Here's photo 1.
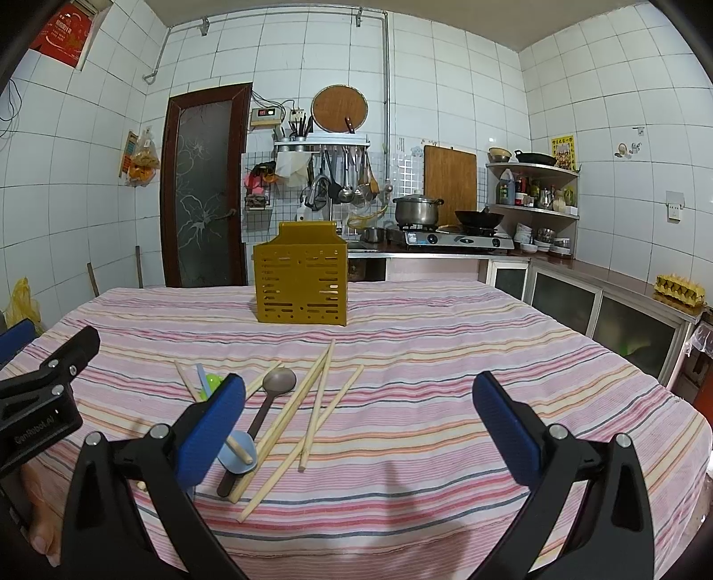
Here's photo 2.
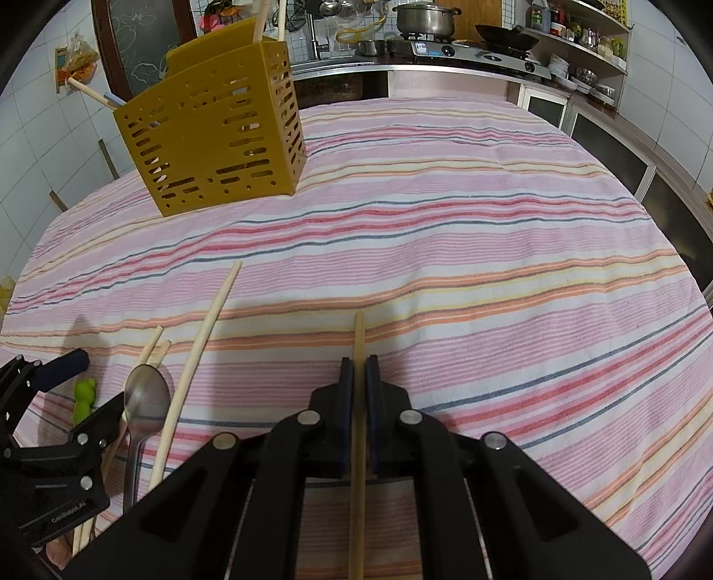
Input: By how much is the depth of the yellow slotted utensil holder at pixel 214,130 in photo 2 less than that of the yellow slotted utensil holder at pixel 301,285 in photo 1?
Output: 0.269 m.
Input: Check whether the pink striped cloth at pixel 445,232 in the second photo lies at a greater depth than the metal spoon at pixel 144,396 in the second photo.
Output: Yes.
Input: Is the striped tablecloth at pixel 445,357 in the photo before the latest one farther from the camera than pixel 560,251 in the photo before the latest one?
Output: No.
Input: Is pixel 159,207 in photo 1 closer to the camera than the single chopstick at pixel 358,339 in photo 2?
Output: No.
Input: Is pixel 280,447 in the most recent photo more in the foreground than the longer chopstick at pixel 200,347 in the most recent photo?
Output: Yes.
